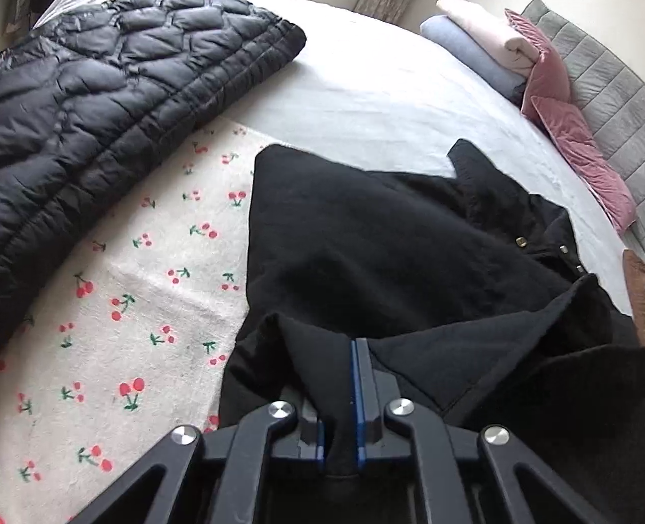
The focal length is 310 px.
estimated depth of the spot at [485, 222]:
274 millimeters
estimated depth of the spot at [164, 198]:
189 millimeters
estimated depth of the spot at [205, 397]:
133 millimeters
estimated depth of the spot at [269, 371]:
117 millimeters
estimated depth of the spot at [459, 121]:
530 millimeters
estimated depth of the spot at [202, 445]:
64 millimeters
